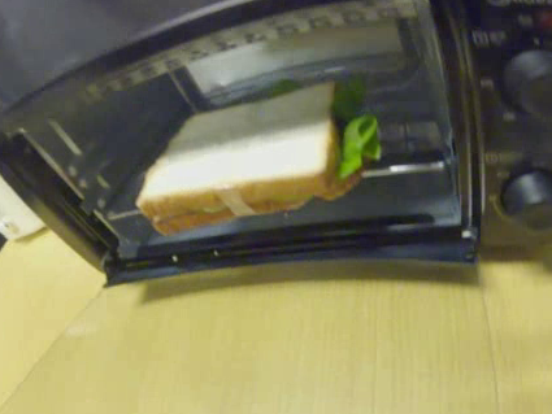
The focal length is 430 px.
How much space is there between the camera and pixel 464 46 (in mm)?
150

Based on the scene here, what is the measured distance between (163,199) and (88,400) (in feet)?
0.604

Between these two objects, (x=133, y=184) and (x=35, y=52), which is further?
(x=35, y=52)

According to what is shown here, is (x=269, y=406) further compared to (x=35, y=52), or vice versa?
(x=35, y=52)

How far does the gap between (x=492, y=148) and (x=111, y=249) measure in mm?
286

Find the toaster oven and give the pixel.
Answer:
(294, 121)

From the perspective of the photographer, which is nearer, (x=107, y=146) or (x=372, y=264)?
(x=372, y=264)

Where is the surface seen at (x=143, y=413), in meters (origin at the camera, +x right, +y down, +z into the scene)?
(-0.094, 0.153, 0.246)

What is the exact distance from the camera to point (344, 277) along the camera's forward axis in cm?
27.6

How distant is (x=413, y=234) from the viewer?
25.1cm

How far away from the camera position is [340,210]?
0.931 feet

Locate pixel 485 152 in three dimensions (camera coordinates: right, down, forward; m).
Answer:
(0.096, -0.035, 0.185)

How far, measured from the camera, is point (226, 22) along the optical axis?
178 mm

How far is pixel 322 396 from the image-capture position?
0.217 metres

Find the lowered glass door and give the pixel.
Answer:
[269, 374]

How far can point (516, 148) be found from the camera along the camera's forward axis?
17.8 centimetres

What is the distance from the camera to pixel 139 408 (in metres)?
0.250

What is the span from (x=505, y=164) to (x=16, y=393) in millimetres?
424

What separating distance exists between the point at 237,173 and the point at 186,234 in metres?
0.111

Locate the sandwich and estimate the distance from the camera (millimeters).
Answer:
[242, 168], 242 millimeters
